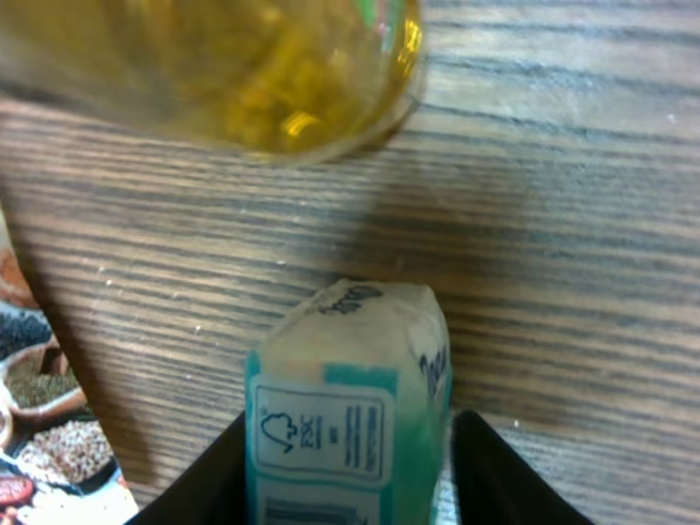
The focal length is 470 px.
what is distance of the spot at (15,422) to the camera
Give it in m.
Approx. 0.110 metres
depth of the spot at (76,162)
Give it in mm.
Approx. 122 millimetres
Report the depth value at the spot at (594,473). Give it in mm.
Approx. 104 millimetres
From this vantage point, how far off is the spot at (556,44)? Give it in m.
Approx. 0.093 metres
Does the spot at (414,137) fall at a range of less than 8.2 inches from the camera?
Yes
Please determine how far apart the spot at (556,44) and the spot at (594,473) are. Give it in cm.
Approx. 9.4 centimetres
